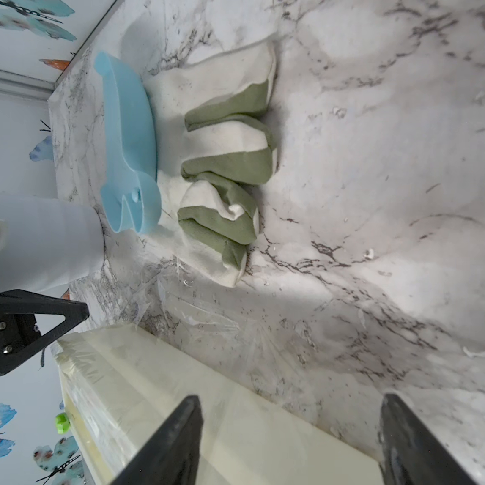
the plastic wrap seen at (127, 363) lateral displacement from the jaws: Left by 13.6 centimeters.
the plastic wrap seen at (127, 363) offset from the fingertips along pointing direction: 11.6 centimeters.
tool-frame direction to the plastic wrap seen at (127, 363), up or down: Down.
